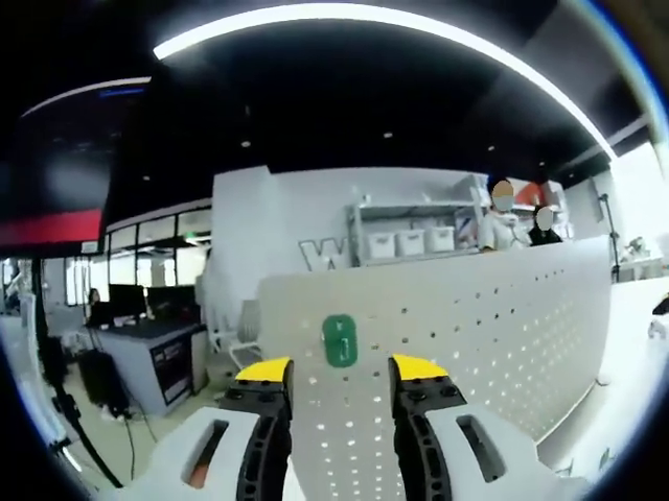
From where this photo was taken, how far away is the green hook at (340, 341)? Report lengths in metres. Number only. 0.16
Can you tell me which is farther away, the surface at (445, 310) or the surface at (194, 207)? surface at (194, 207)
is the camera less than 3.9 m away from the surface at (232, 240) Yep.
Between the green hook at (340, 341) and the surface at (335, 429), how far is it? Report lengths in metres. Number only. 0.09
